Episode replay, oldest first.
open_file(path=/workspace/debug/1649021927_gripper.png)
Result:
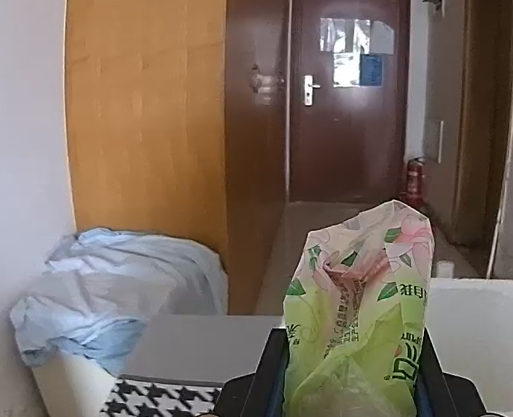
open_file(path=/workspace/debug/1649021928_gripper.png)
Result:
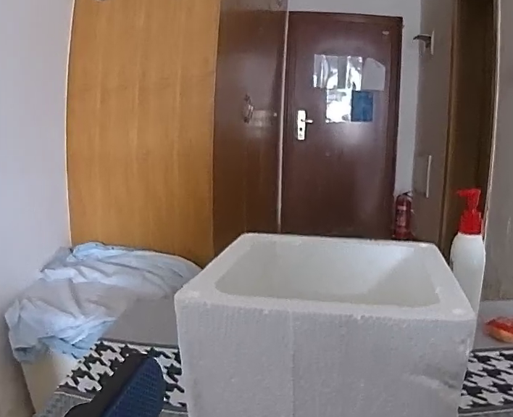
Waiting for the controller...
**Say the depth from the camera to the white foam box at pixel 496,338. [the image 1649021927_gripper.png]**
About 28 cm from the camera.

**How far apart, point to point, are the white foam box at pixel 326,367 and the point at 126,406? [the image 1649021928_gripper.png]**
Best guess: 17 cm.

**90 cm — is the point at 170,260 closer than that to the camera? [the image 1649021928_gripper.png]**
no

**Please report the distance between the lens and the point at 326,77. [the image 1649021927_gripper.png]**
The depth is 372 cm.

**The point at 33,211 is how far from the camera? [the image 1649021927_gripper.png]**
Depth: 129 cm.

